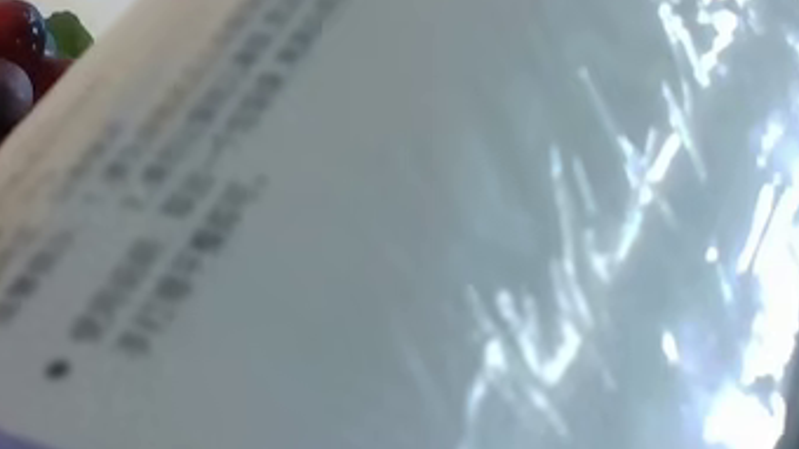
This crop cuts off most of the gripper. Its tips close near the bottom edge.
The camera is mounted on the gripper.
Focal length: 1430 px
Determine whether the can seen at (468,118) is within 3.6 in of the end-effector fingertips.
Yes.
